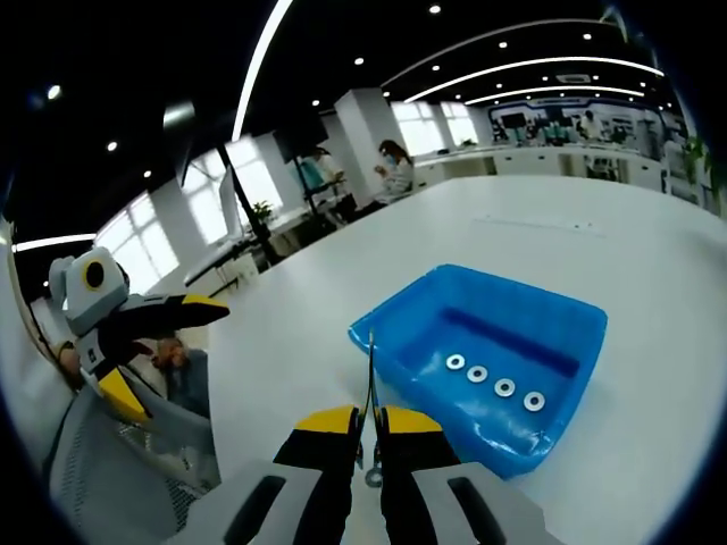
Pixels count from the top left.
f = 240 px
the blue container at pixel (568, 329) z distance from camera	0.13 m
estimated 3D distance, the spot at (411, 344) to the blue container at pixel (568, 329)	0.14 m
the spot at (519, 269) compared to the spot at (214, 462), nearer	the spot at (214, 462)
